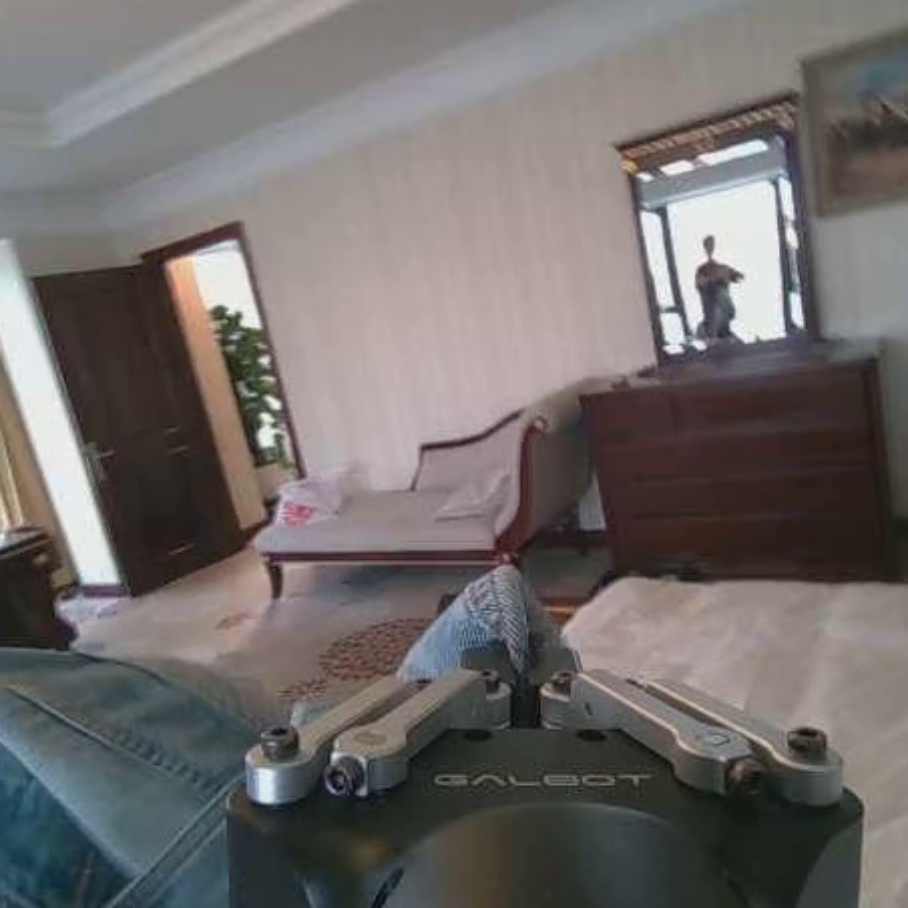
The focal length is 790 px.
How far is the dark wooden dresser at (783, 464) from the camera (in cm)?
309.4
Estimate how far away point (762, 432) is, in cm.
308.3
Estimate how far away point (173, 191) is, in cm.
469.7
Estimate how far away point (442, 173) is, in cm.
389.3
